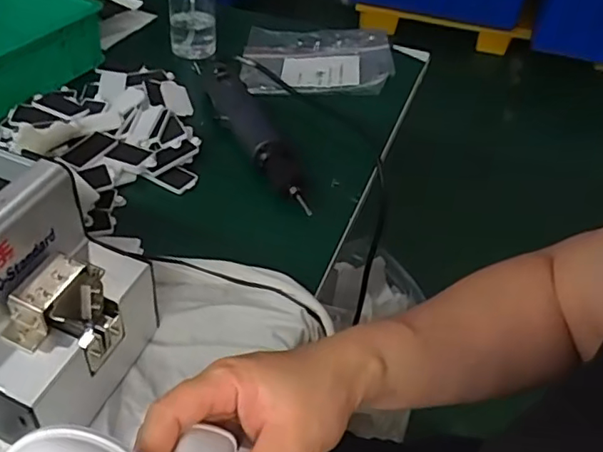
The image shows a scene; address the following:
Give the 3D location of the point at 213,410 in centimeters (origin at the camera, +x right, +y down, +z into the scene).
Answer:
(-4.5, 9.3, 28.5)

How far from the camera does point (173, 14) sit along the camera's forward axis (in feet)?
2.41

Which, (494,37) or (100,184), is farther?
(494,37)

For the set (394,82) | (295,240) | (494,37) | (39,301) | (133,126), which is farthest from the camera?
(494,37)

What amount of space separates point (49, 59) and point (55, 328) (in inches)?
16.59

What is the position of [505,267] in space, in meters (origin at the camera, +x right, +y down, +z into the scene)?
(0.144, 0.029, 0.419)

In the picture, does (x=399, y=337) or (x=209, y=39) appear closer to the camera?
(x=399, y=337)

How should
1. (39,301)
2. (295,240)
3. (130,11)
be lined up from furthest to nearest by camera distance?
(130,11) > (295,240) > (39,301)

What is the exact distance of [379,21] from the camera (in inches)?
95.22

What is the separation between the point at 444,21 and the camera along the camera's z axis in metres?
2.40

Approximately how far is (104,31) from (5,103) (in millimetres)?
251

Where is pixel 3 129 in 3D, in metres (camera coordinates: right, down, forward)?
(-0.325, -0.106, 0.592)

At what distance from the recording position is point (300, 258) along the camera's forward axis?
499 millimetres

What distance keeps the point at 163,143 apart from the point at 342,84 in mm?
241

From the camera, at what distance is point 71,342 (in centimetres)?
34.2

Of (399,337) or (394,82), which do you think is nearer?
(399,337)

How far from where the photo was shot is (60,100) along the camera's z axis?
61.8cm

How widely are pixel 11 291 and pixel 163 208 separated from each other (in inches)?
8.98

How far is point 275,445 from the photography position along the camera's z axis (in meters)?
0.28

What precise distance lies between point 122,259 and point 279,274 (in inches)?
5.48

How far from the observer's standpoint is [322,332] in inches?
18.73

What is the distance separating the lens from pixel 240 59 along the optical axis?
71.5 cm

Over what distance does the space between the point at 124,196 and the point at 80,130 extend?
0.10m
